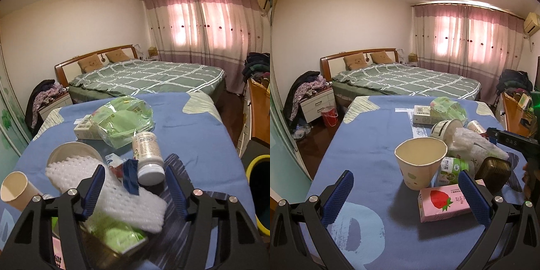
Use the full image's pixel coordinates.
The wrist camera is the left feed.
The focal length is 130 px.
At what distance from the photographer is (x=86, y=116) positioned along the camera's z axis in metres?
0.346

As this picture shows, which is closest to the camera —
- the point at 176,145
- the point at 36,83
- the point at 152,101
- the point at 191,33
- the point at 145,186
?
the point at 145,186

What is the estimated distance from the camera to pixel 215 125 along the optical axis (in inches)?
10.58

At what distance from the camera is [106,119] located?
0.266 m

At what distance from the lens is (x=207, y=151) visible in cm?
21.9

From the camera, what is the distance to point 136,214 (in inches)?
4.31

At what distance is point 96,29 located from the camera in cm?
191.2

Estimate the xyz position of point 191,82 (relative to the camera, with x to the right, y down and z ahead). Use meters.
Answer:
(0.537, -0.495, 1.046)

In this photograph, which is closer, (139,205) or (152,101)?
(139,205)

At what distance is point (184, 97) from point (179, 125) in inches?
5.05

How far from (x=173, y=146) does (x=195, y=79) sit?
1173 mm

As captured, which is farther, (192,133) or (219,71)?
(219,71)

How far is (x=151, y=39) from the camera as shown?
9.225ft

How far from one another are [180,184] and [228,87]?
2995 millimetres

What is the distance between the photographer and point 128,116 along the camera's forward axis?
11.49 inches

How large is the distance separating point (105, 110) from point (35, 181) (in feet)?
0.832

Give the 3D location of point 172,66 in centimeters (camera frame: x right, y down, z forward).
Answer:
(58.4, -106.7, 173.9)
